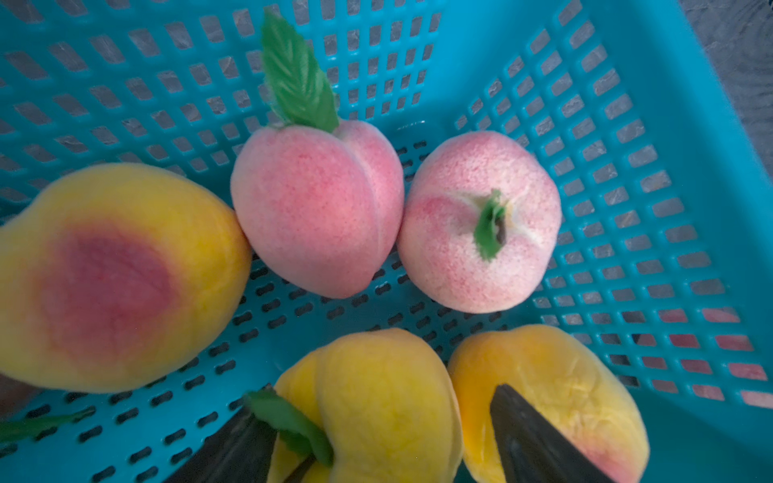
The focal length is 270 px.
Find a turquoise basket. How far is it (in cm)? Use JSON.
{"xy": [627, 209], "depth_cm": 11.5}
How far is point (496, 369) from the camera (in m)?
0.115
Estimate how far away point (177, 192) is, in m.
0.092
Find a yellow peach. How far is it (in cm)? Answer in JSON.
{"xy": [367, 409], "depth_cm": 8.5}
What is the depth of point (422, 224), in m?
0.111
